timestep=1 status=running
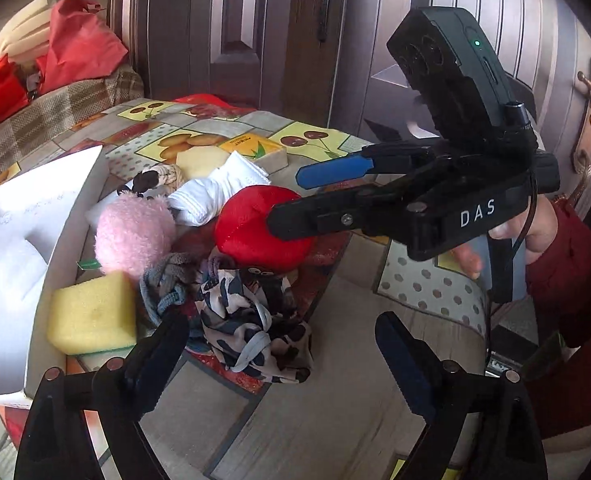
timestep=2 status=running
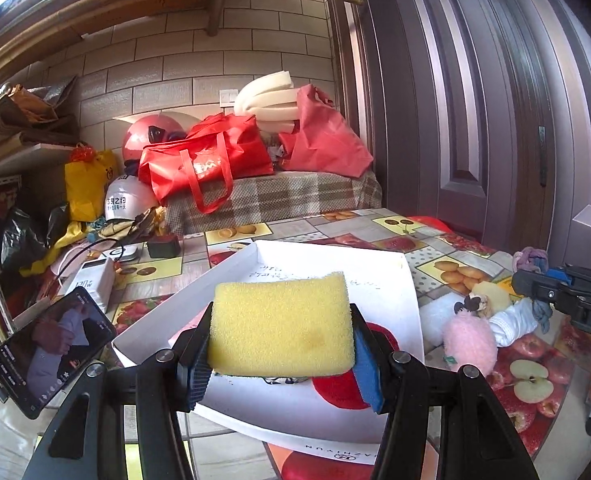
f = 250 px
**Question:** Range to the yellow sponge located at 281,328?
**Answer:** Looks like 9 cm.

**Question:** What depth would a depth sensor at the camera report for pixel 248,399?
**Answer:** The depth is 17 cm.

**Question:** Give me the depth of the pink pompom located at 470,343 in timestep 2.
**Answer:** It's 16 cm away.

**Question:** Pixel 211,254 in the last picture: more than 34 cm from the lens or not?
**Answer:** yes

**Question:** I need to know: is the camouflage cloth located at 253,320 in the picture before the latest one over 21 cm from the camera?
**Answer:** no

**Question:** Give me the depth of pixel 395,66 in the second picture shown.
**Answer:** I'd say 76 cm.

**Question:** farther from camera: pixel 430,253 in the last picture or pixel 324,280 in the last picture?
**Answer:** Pixel 430,253 in the last picture sits farther back.

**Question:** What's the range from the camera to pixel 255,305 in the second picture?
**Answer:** That's 10 cm.

